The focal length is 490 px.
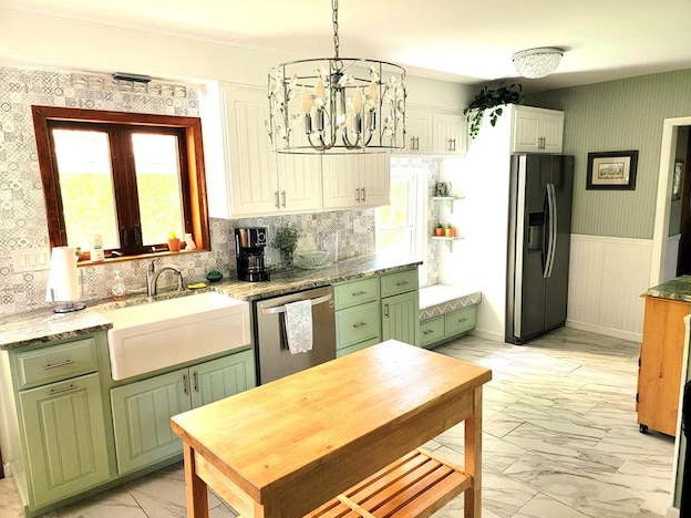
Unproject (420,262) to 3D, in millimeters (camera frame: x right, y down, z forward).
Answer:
(616, 32, 4002)

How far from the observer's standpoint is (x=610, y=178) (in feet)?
15.5

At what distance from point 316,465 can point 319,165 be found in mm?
2537

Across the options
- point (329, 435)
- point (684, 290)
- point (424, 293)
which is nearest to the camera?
point (329, 435)

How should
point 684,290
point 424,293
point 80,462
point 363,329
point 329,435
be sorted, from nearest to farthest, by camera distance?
point 329,435
point 80,462
point 684,290
point 363,329
point 424,293

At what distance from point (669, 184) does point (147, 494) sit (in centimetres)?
479

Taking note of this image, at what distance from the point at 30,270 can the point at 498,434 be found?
300 centimetres

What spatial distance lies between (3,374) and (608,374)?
4.18m

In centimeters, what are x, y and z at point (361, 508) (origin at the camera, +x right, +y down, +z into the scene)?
(6, 99, 193)

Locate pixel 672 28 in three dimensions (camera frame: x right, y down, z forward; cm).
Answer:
(200, -141, 297)

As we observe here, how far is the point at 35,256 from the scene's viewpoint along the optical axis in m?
2.77

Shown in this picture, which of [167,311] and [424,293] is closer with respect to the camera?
[167,311]

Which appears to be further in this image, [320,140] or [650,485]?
[650,485]

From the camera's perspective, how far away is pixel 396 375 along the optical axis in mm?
2069

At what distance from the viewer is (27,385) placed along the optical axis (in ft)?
7.43

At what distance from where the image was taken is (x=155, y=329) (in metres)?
2.60

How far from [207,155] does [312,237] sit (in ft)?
3.64

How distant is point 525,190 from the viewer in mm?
4416

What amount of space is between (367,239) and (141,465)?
260cm

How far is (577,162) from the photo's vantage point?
4938 millimetres

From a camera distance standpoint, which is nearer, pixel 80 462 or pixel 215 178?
pixel 80 462

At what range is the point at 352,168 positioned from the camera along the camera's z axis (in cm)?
386

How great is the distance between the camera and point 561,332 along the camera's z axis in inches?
198
